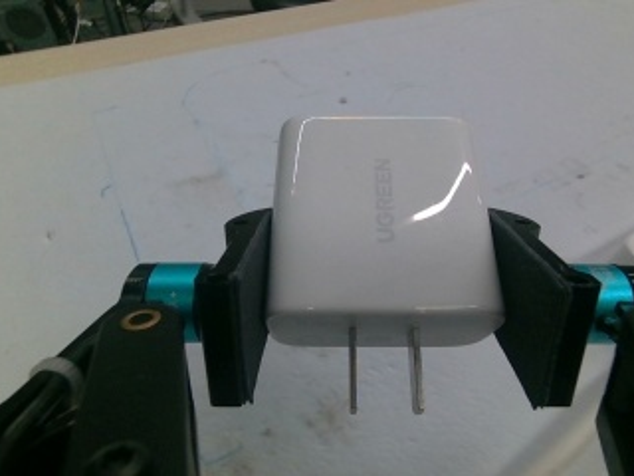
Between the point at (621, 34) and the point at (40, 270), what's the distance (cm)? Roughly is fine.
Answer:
Approximately 46 cm
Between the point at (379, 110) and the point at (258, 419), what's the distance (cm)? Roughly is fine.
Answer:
Approximately 20 cm
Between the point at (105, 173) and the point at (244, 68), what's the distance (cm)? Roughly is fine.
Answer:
Approximately 12 cm
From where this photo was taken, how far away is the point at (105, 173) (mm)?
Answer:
Approximately 229 mm
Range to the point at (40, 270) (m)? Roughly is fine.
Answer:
Approximately 0.19 m
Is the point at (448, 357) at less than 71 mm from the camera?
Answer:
Nope
